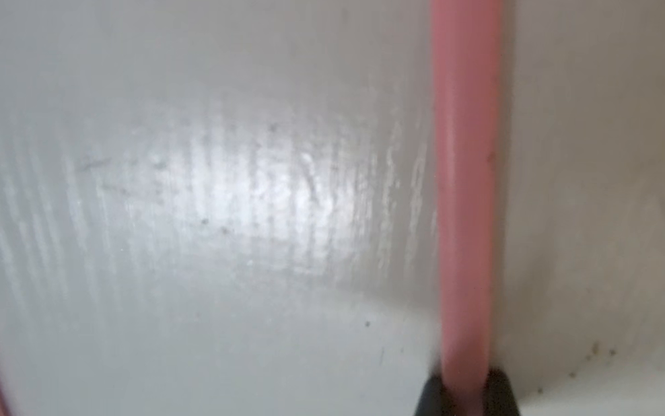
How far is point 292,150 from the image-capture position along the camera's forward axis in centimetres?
7.4

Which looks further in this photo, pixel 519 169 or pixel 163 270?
pixel 163 270

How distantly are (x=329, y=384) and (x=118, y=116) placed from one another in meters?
0.061

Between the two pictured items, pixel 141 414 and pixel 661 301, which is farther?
pixel 141 414

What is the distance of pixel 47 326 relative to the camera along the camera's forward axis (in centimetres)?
10.8

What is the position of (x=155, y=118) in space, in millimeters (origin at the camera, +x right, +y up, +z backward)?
(-25, 13, -77)

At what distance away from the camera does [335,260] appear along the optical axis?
84 millimetres

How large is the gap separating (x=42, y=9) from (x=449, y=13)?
0.056 m

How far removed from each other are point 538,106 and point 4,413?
130mm

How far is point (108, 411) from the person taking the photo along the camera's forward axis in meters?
0.119

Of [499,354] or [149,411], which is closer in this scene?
[499,354]

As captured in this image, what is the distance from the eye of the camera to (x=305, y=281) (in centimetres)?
8.8

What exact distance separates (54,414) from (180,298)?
0.048 m

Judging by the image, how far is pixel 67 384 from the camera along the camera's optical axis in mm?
117

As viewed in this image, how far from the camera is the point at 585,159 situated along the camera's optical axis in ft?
0.204

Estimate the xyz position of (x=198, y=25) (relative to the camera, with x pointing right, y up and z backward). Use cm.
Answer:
(-1.8, 2.4, -6.8)

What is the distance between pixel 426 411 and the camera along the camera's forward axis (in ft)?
0.288

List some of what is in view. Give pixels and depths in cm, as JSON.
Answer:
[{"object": "pink stylus", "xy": [468, 103], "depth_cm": 6.0}]
